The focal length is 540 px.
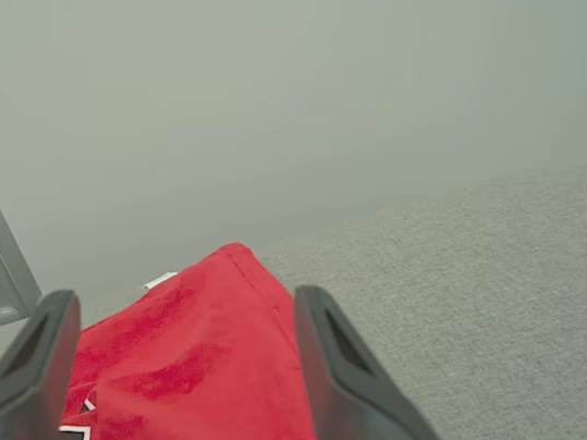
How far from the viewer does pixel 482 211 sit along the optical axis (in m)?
0.438

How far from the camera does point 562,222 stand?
399mm

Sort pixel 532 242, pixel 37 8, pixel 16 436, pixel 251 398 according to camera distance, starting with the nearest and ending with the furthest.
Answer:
1. pixel 16 436
2. pixel 251 398
3. pixel 532 242
4. pixel 37 8

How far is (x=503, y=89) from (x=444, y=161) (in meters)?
0.109

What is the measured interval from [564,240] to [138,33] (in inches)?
19.11

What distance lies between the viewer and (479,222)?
42.0 cm

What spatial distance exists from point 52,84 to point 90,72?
0.161 ft

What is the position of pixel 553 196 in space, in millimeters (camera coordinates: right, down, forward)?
(185, -15, 443)

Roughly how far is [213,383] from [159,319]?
8.3 centimetres

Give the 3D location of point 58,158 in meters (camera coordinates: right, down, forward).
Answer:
(-0.298, -0.082, 0.653)

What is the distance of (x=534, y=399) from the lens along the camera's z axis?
0.850 ft

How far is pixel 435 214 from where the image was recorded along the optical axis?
0.446 m

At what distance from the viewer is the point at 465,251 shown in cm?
38.7

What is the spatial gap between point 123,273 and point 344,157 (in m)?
0.340

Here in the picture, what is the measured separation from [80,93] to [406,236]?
1.422ft

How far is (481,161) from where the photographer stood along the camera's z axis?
0.797 metres

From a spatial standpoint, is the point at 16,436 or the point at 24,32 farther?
the point at 24,32

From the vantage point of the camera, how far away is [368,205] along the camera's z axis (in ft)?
2.558

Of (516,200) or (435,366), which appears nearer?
(435,366)

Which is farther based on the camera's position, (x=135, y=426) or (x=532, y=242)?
(x=532, y=242)

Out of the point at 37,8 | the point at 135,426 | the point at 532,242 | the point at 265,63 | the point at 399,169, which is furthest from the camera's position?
the point at 399,169

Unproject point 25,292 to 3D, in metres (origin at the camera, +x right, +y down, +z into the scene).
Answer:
(-0.379, 0.102, 0.706)

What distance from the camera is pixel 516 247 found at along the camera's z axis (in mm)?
378
